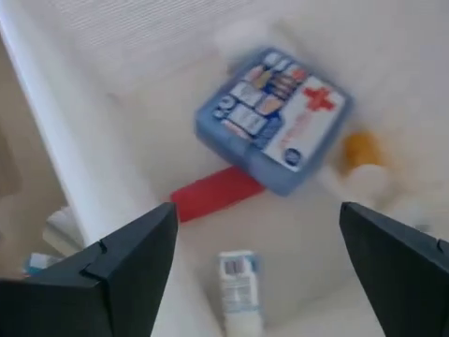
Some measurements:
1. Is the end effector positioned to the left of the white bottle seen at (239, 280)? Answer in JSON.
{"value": false}
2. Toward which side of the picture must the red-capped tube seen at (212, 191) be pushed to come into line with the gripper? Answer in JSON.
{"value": "right"}
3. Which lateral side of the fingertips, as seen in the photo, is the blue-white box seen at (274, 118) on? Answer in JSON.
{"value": "right"}
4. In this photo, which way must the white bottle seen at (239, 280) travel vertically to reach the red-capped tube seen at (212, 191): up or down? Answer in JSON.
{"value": "up"}
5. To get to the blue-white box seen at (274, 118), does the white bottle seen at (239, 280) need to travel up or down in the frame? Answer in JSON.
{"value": "up"}
